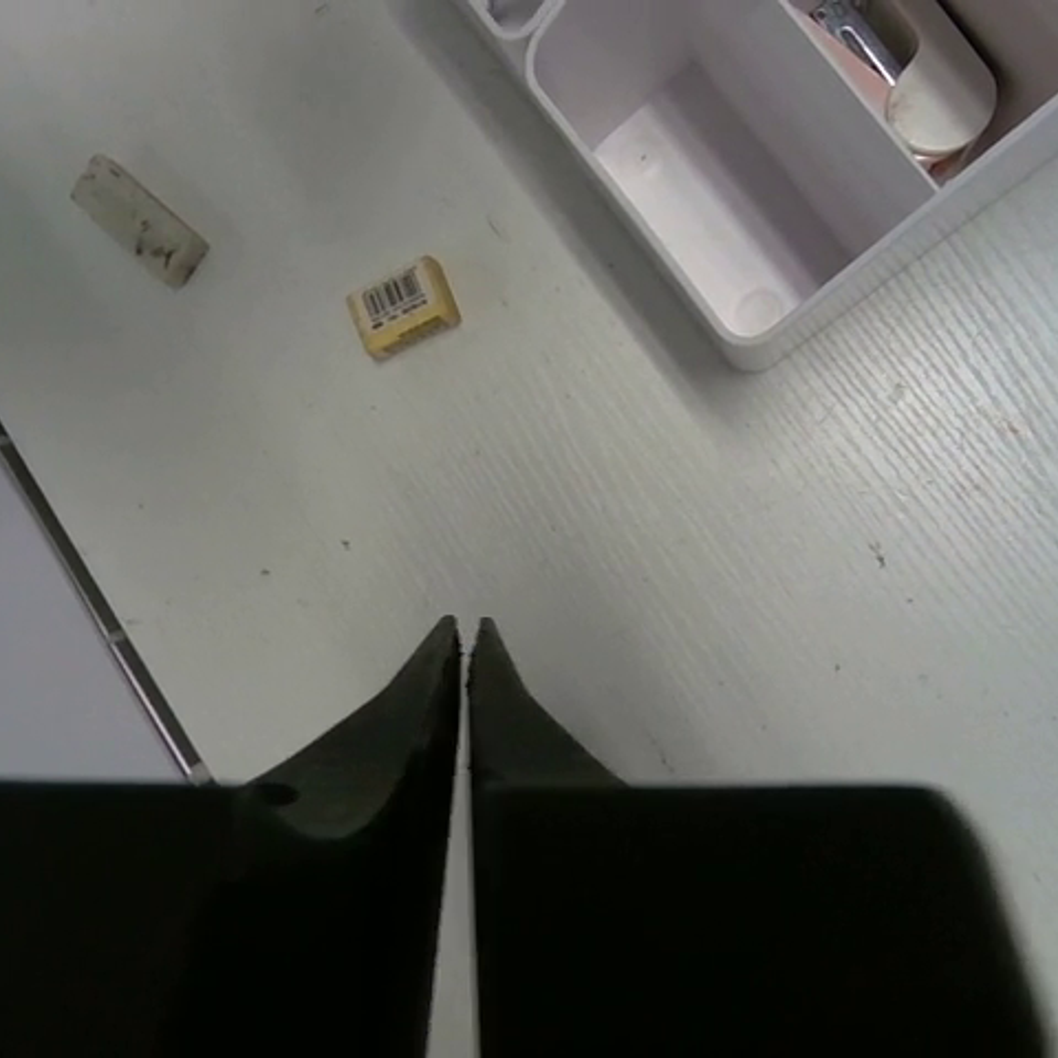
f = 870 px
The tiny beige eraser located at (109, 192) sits 32 cm from the camera.
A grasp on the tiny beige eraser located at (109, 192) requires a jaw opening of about 2 cm.
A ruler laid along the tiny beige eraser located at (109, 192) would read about 6 cm.
